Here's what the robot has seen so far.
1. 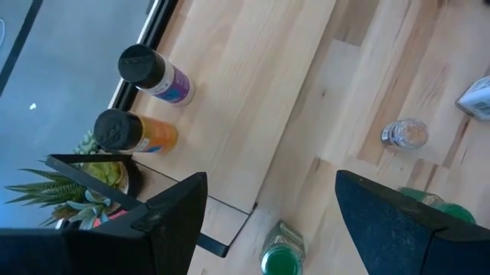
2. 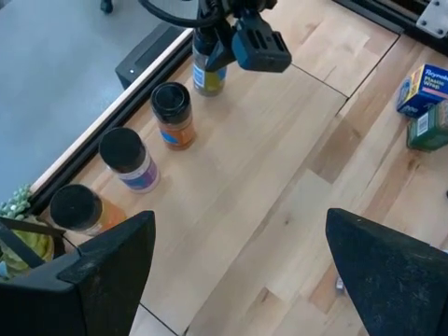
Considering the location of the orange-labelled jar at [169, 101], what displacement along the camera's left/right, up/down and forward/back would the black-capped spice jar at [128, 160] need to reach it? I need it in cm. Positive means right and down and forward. (3.8, -6.5, 2.4)
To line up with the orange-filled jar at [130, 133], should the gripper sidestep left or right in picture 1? left
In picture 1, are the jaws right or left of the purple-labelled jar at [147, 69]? right
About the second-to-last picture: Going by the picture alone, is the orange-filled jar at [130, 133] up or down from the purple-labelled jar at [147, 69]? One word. down
